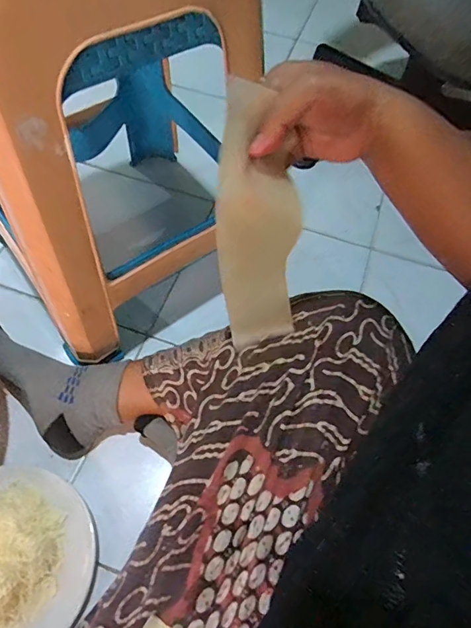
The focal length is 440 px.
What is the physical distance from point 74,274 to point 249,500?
307 millimetres

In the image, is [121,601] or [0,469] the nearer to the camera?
[121,601]

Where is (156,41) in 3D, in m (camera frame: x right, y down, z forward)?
(-0.069, -0.239, 0.381)

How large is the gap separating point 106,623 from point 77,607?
22.1 cm

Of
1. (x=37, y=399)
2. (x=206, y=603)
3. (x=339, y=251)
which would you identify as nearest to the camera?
(x=206, y=603)

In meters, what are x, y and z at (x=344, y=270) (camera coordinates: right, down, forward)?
(0.204, -0.082, 0.811)

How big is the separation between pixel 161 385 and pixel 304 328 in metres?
0.20

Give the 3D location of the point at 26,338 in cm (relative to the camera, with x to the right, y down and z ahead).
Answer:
(-31.8, 3.7, 66.2)

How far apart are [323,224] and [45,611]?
2.514 ft

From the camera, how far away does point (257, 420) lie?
419 mm

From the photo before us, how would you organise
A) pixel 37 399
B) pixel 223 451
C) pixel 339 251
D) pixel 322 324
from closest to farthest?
pixel 223 451 < pixel 322 324 < pixel 37 399 < pixel 339 251

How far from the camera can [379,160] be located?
1.112ft

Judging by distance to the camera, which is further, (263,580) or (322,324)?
(322,324)

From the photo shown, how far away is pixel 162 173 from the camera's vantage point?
882 millimetres

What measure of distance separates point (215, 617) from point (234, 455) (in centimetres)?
12.6

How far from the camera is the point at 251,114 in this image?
0.30 metres

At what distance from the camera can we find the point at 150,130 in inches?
31.48

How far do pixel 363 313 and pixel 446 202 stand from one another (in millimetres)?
151

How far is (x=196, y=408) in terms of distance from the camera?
1.542 ft

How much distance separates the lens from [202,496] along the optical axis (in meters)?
0.39

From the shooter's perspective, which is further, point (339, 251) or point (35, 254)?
point (339, 251)

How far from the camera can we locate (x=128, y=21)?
0.35 m

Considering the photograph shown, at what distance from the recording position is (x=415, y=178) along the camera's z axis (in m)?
0.34
